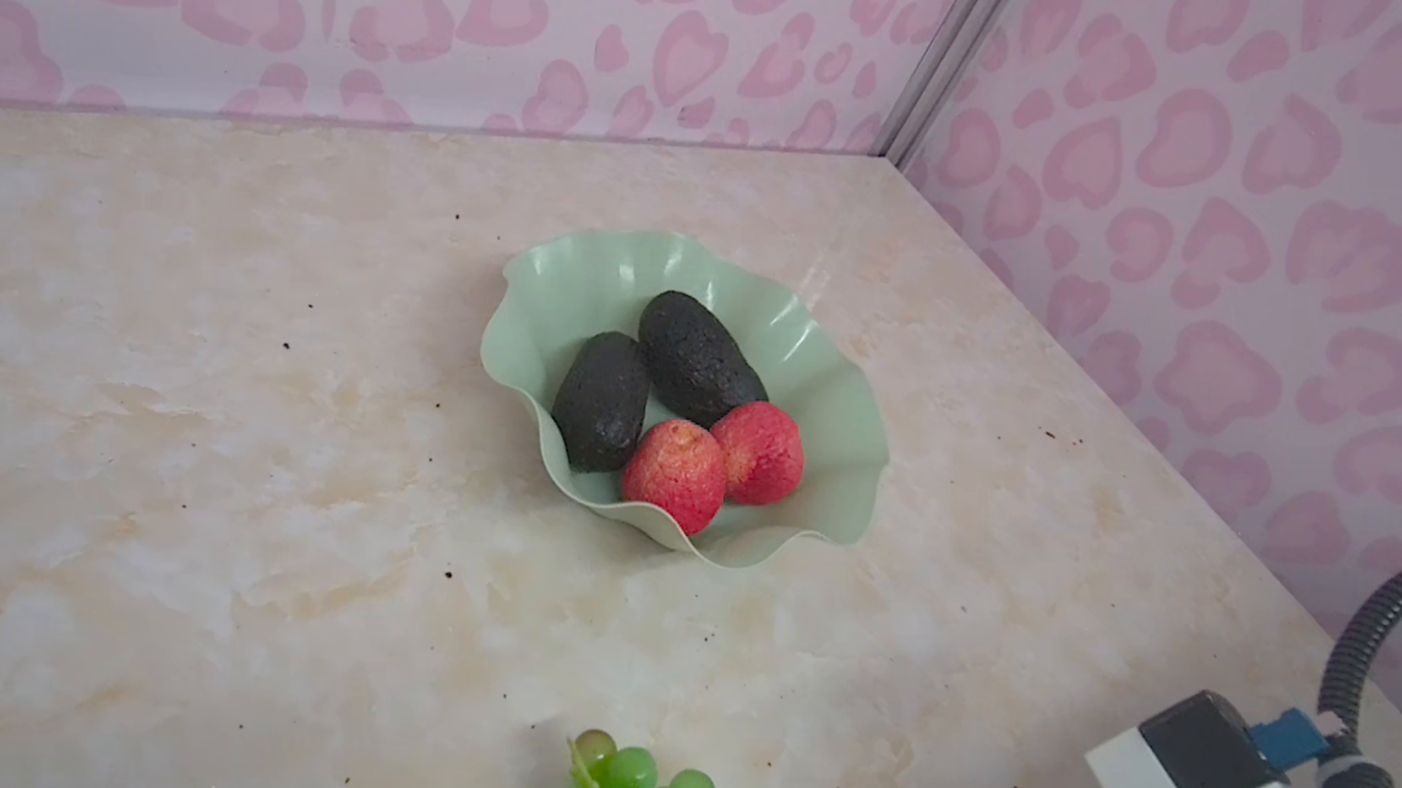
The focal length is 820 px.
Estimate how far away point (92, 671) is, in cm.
31.1
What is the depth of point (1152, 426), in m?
0.735
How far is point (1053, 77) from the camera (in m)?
0.759
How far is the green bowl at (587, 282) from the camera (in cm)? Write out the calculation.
Physical size ≈ 22.0 cm
Edge pixels: (499, 306), (876, 486)
Size in the image = √((876 - 499)² + (486 - 306)²) = 418 px
Distance from the camera = focal length · physical size / size in the image = 820 · 22.0 / 418 = 43.2 cm
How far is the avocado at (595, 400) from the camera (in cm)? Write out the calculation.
Physical size ≈ 4.5 cm
Edge pixels: (557, 393), (644, 409)
Size in the image = √((644 - 557)² + (409 - 393)²) = 88 px
Distance from the camera = focal length · physical size / size in the image = 820 · 4.5 / 88 = 41.9 cm
